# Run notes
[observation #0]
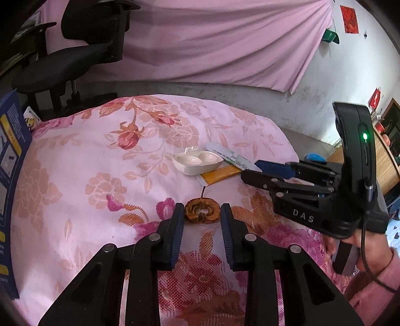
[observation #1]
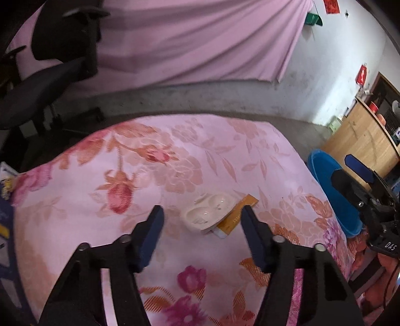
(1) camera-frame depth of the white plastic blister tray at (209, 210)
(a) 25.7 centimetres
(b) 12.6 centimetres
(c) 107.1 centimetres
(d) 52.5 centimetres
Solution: b
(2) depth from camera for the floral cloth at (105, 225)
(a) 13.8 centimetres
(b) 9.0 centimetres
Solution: b
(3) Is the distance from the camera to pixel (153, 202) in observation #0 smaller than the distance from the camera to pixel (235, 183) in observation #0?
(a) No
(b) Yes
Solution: b
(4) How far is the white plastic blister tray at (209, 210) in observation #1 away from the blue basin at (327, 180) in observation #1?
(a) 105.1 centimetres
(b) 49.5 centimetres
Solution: b
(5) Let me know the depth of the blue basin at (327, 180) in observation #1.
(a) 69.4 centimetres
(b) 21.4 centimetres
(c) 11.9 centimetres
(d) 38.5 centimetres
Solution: d
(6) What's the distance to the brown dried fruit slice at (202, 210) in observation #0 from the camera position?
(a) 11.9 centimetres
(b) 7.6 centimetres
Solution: a
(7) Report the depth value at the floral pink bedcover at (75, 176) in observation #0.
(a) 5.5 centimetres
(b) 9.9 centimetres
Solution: b
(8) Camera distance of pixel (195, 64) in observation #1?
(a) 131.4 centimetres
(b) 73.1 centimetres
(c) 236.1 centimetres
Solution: b
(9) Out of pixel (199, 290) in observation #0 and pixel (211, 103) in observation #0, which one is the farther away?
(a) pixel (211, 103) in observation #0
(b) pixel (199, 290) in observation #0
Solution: a
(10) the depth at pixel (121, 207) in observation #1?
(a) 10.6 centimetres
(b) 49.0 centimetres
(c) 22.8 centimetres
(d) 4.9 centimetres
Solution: a
